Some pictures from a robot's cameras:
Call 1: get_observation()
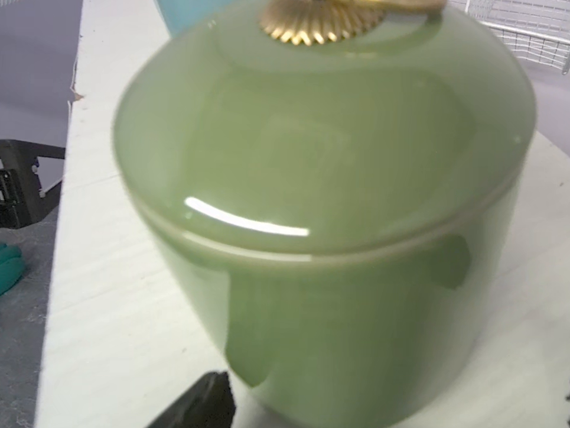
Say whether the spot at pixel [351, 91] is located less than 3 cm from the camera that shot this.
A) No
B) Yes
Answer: A
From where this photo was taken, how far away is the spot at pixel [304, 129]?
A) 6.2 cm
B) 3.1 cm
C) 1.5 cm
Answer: A
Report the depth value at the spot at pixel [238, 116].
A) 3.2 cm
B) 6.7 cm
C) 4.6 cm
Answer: B
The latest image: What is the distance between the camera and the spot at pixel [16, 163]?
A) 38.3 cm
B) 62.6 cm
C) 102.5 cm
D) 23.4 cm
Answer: A
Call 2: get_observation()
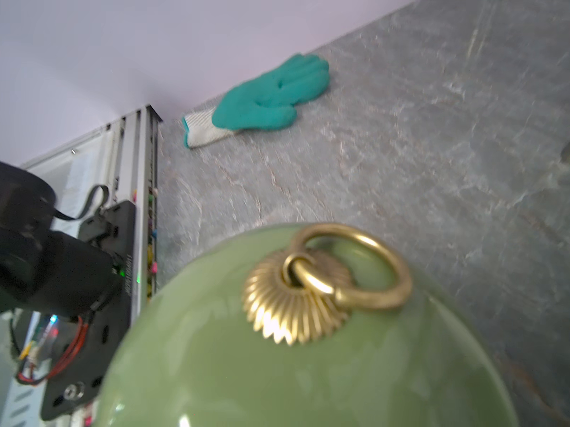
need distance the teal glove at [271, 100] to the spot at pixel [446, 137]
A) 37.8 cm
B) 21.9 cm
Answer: B
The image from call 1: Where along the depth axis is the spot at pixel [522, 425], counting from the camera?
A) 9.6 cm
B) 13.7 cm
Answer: A
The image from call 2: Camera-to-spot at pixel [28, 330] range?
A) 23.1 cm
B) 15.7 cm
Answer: A
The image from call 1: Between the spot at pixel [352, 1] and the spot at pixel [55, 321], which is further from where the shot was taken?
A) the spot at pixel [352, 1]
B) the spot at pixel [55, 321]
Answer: B
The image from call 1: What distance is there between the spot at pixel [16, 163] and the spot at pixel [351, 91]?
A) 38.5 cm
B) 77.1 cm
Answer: A
